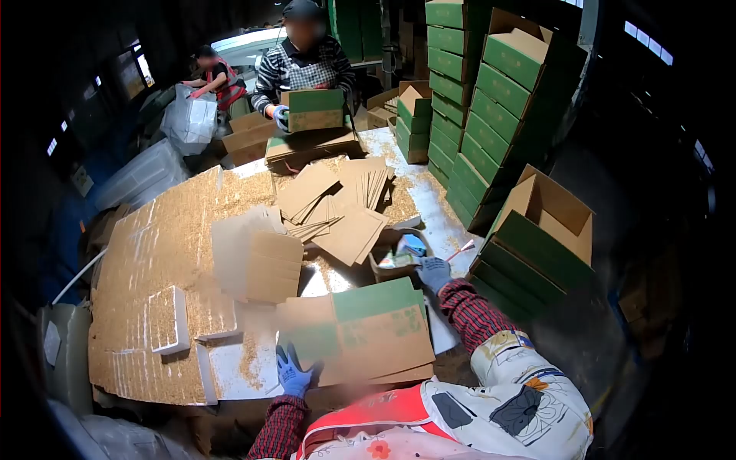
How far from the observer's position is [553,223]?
464 millimetres

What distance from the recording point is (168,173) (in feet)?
5.696

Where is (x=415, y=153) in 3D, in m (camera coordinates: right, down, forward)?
(0.250, -0.361, 1.054)

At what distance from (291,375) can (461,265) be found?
2.241ft

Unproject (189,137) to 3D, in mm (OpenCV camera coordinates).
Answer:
(-1421, -762, 1429)

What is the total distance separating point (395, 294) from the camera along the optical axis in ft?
5.492

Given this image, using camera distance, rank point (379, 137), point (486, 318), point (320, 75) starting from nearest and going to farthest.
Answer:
point (486, 318)
point (320, 75)
point (379, 137)

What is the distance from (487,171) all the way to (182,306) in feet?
3.923

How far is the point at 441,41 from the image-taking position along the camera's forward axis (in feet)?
1.758

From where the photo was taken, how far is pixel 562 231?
44.3 cm

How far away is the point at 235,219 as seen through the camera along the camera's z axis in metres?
0.773

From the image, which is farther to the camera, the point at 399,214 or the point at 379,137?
the point at 379,137

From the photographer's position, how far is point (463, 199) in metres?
0.855

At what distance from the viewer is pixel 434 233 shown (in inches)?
35.21

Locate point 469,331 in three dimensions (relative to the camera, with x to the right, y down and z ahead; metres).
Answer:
(0.220, 0.209, 0.417)

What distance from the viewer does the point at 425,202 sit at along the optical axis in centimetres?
98.6

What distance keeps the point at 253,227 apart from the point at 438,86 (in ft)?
2.690

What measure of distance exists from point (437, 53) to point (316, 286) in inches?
35.92

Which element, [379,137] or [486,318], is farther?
[379,137]

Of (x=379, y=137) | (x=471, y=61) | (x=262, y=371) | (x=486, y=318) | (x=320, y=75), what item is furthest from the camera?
(x=379, y=137)

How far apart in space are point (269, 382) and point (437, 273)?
25.22 inches

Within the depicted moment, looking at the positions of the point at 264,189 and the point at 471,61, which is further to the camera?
the point at 264,189

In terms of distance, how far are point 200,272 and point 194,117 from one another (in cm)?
142.3
